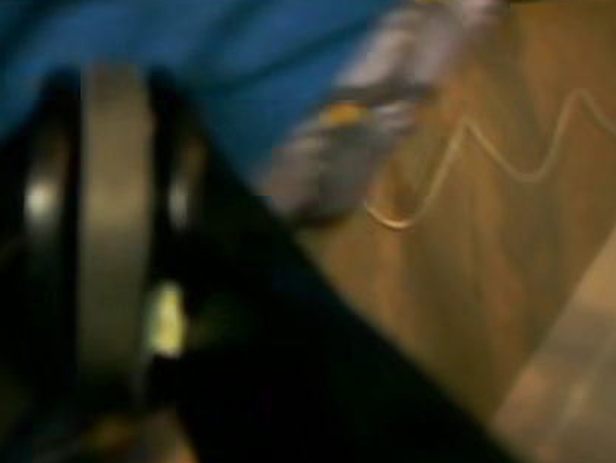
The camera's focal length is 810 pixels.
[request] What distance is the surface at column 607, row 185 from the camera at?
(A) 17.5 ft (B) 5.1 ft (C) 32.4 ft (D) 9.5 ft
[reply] B
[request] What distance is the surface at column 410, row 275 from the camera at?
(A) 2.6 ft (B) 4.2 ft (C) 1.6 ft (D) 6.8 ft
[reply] B
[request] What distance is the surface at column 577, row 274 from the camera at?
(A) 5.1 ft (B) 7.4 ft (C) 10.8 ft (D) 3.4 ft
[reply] A
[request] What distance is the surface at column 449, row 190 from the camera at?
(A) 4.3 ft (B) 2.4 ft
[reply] A
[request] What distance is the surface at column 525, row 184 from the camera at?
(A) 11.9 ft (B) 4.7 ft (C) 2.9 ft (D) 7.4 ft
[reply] B
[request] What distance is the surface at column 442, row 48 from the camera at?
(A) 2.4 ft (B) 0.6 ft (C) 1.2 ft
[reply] B
